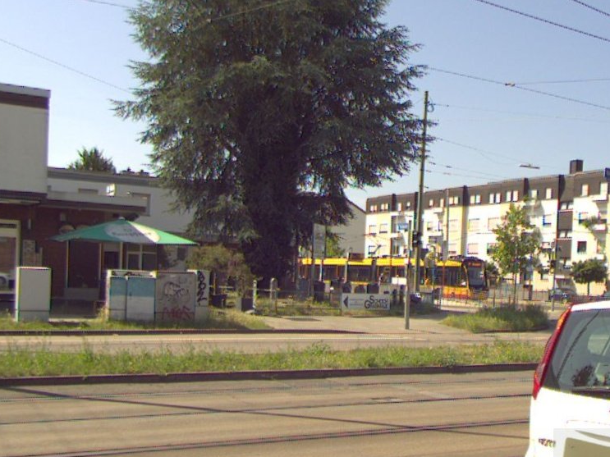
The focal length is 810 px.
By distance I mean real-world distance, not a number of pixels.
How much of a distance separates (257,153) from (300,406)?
1242 inches

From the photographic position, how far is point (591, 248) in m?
77.6

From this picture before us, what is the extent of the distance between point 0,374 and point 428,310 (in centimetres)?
2380

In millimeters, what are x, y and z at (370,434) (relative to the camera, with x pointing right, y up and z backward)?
(624, -1876, -7506)

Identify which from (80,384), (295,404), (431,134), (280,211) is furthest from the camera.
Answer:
(431,134)

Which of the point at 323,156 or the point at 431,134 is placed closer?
the point at 323,156

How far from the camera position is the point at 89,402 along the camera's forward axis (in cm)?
872

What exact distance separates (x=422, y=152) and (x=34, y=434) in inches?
1303

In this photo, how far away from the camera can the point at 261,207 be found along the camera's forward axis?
38474 millimetres

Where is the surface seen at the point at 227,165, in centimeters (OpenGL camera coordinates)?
(-354, 276, -3766)

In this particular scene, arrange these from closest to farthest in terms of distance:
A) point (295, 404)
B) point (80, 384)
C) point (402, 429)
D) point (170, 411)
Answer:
point (402, 429) → point (170, 411) → point (295, 404) → point (80, 384)

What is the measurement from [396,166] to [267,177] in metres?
7.50

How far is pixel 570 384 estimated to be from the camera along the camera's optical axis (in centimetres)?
386

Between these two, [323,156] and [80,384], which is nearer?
[80,384]

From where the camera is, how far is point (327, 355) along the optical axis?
12413 mm

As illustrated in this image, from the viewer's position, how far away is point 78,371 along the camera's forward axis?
10.4 meters

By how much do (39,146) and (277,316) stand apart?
9664 millimetres

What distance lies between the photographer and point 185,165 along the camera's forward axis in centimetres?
3750

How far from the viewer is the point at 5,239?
3305 cm

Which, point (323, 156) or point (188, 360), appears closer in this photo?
point (188, 360)

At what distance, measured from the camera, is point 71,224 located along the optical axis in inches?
1107

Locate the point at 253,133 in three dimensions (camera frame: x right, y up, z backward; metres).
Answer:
(-2.28, 4.04, -36.57)

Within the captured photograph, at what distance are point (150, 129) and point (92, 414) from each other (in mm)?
32684
